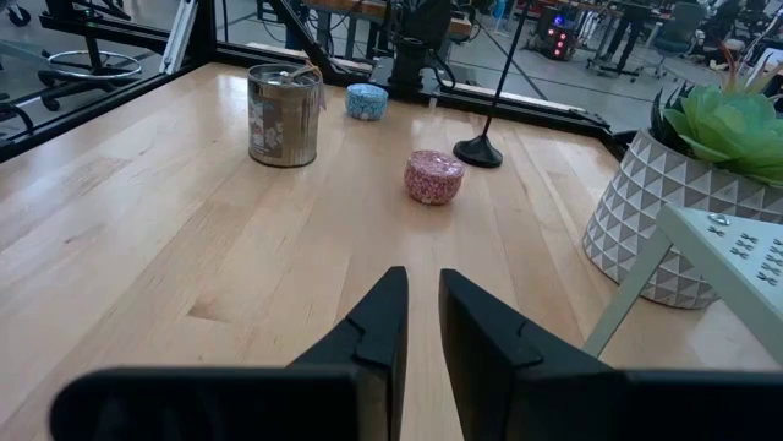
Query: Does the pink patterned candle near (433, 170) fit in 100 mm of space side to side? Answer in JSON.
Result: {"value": true}
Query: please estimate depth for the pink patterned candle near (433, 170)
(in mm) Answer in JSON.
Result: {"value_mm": 409}
